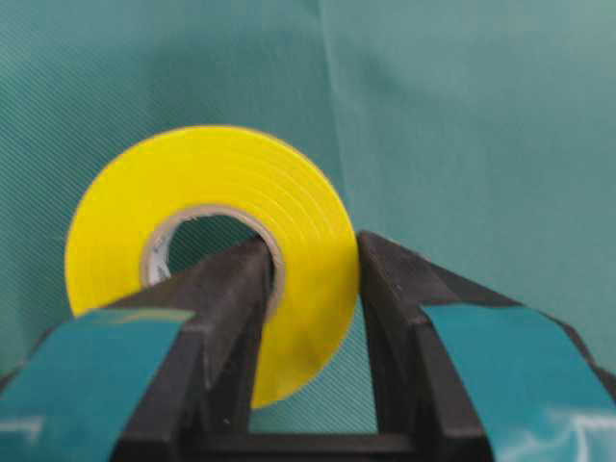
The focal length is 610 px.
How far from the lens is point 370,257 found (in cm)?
13.9

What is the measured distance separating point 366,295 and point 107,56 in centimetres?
11.8

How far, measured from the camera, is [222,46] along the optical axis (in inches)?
7.72

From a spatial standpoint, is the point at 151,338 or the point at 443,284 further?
the point at 443,284

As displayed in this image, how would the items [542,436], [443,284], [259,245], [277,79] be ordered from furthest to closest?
[277,79], [259,245], [443,284], [542,436]

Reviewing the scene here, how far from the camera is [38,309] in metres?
0.201

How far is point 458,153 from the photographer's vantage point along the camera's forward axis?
0.649ft

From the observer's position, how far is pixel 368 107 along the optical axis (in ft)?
0.647

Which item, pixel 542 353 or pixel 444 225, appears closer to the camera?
pixel 542 353

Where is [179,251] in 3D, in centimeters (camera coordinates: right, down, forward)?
(-3.8, 0.8, 19.4)

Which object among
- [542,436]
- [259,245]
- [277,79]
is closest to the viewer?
[542,436]

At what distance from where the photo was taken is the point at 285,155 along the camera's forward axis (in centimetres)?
14.0

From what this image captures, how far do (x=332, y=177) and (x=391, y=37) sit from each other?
49mm

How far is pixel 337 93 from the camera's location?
19.7 cm

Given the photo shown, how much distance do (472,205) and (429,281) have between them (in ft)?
0.289

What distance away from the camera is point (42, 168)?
19.9cm

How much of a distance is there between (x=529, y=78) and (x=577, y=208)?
0.045 m

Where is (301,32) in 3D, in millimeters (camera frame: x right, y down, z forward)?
(1, -62, 196)

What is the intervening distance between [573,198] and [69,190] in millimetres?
164

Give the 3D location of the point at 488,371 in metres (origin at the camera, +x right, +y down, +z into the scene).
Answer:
(0.027, 0.021, 0.087)

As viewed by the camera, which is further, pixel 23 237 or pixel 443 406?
pixel 23 237

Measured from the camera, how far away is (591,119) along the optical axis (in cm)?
19.7
